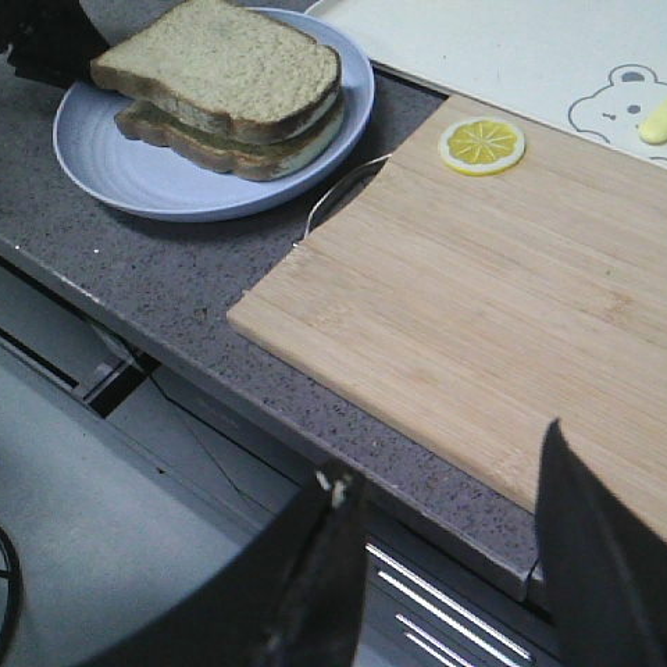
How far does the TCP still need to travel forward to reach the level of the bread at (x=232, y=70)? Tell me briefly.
Roughly 39.5 centimeters.
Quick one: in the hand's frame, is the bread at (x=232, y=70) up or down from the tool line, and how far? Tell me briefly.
It's 6.4 centimeters up.
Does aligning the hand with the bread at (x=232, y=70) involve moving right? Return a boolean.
False
